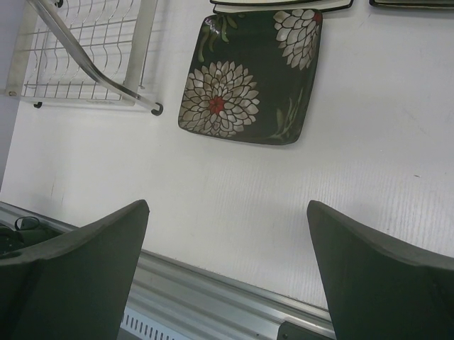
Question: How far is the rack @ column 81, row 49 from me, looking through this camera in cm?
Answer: 35.3 cm.

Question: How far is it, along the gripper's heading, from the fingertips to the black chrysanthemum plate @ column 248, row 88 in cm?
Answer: 27.8 cm.

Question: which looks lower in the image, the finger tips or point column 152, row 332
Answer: Point column 152, row 332.

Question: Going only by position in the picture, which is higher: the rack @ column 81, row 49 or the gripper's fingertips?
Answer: The rack @ column 81, row 49.

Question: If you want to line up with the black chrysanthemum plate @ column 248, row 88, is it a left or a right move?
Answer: Right.

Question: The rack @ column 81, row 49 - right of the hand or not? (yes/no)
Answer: No.

